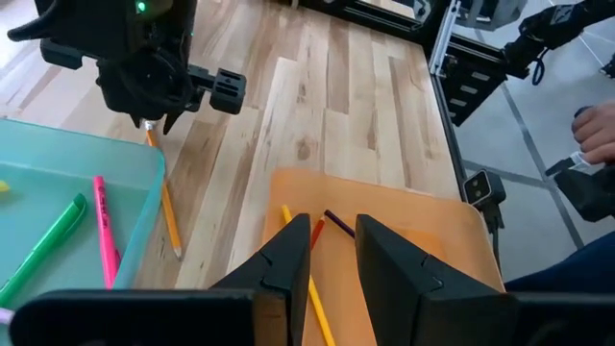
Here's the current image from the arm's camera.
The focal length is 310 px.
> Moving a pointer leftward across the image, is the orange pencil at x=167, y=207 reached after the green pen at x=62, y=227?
no
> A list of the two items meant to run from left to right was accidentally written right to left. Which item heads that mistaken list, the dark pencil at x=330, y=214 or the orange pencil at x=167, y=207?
the dark pencil
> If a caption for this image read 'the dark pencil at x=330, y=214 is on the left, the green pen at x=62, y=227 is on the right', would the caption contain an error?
yes
